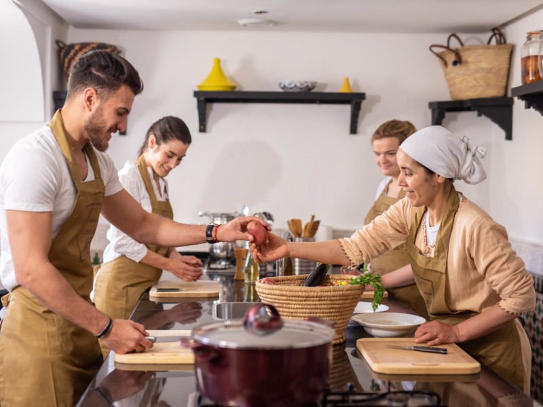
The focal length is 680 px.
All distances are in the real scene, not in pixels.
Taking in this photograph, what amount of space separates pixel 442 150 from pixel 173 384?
1.13 m

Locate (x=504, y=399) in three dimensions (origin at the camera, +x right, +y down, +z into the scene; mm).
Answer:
(511, 431, 1499)

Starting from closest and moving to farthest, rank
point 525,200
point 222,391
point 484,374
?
point 222,391 → point 484,374 → point 525,200

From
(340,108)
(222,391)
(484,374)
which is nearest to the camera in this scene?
(222,391)

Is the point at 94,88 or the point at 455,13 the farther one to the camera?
the point at 455,13

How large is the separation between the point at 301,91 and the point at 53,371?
3.04 m

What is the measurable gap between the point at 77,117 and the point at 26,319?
601 mm

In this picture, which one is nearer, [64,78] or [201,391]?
[201,391]

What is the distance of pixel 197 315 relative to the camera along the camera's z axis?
2447mm

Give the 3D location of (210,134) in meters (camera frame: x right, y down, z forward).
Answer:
(-0.43, -0.49, 4.84)

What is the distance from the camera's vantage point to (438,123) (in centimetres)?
459

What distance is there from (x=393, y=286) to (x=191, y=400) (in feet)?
5.41

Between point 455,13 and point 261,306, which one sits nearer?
point 261,306

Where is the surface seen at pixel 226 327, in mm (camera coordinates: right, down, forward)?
(-84, 230, 1268)

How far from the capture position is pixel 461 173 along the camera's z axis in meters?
2.19

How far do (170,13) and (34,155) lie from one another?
259cm

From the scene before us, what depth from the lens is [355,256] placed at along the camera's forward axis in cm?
246

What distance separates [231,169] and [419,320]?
2878 millimetres

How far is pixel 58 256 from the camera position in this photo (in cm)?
198

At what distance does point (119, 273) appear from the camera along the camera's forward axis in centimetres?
318

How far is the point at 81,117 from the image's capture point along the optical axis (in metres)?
2.00

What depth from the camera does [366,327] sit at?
6.72ft

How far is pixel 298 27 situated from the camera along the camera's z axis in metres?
4.60
